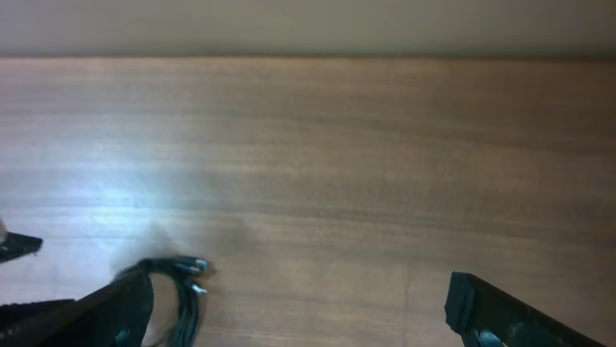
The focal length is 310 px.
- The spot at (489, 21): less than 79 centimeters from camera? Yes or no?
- yes
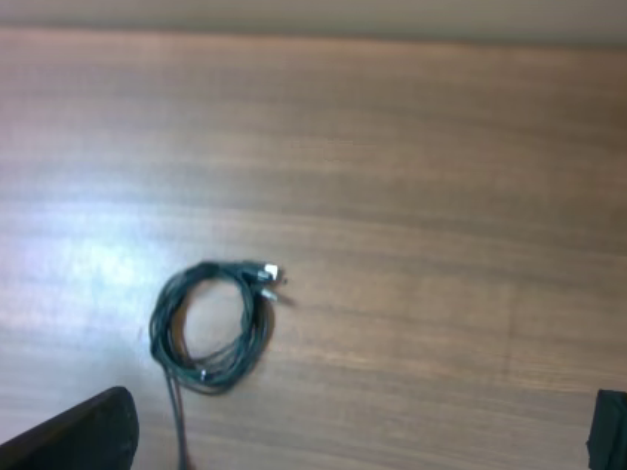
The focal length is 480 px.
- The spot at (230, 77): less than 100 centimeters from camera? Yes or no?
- yes
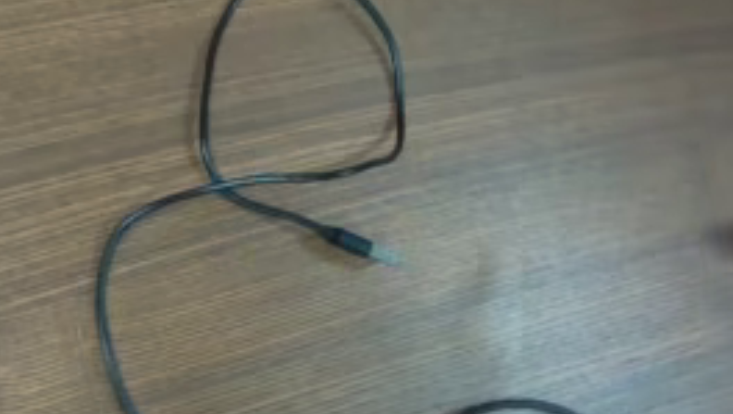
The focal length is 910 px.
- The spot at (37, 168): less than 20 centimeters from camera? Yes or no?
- no
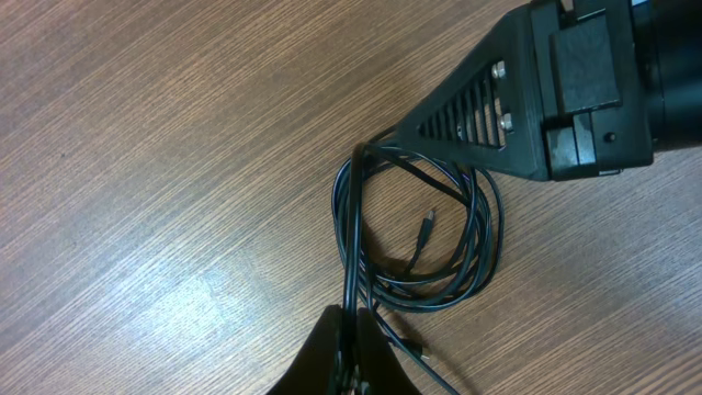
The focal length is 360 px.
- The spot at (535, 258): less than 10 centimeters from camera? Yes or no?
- no
